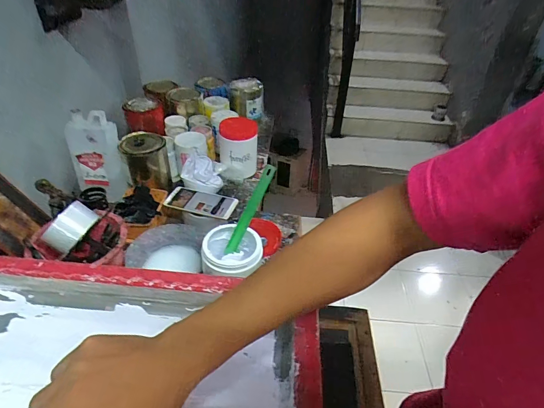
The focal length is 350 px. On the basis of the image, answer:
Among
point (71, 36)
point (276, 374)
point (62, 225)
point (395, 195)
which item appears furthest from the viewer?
point (71, 36)

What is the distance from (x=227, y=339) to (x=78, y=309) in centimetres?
25.5

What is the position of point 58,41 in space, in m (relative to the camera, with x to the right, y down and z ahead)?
(-0.545, -0.414, 0.885)

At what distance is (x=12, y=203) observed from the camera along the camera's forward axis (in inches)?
25.16

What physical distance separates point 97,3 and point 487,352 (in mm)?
983

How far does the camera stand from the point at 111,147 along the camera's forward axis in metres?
0.787

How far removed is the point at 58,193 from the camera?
0.658 meters

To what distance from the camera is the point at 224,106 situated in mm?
1082

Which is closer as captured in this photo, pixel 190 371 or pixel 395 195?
pixel 190 371

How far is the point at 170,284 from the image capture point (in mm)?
450

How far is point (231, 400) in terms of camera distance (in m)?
0.378

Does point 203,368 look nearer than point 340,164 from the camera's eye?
Yes

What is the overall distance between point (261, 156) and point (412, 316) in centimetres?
105.1

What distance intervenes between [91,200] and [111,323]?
429 millimetres

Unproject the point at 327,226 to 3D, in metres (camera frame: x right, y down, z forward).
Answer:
(0.051, 0.021, 0.322)

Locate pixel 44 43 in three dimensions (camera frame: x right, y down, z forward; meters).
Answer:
(-0.560, -0.393, 0.852)

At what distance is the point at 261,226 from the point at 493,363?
579 mm

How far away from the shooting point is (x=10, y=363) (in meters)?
0.387

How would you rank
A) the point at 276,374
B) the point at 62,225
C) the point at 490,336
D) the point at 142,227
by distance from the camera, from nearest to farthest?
1. the point at 490,336
2. the point at 276,374
3. the point at 62,225
4. the point at 142,227

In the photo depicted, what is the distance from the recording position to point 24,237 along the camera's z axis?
63.1 cm

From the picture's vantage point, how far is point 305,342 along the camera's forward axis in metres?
0.396

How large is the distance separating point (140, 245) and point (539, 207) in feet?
2.090

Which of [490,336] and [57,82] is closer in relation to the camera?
[490,336]
